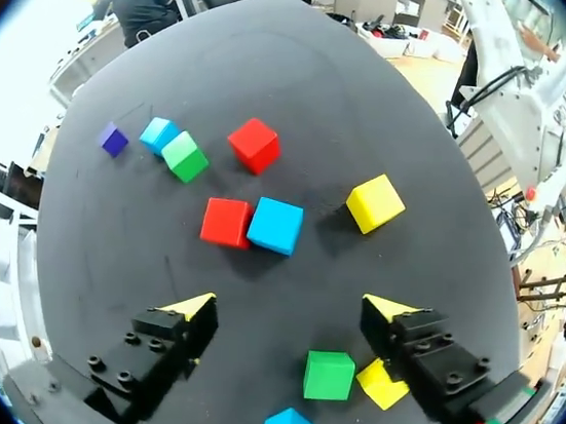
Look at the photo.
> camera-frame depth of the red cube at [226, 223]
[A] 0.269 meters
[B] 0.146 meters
B
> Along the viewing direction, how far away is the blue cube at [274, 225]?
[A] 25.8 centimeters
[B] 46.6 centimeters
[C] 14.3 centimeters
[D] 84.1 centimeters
C
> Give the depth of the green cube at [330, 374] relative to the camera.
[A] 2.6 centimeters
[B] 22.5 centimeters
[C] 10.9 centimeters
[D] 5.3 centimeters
C
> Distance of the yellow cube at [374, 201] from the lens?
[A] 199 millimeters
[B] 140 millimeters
B
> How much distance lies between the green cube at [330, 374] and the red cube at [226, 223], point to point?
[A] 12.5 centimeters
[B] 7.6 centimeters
A
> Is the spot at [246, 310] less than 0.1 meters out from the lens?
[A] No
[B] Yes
A
